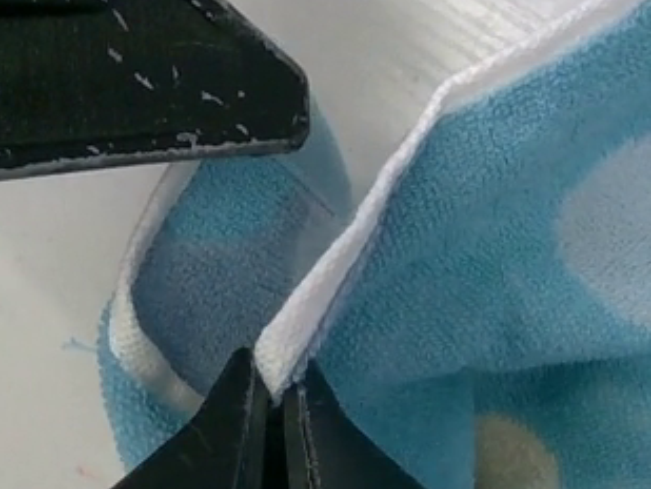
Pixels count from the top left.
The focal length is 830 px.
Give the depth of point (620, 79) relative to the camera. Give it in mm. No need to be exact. 171
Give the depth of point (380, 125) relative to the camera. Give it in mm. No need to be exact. 221
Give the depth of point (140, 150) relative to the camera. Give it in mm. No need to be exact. 129
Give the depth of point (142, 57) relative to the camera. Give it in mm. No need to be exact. 128
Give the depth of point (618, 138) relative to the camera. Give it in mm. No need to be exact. 184
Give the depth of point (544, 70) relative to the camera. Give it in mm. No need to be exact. 162
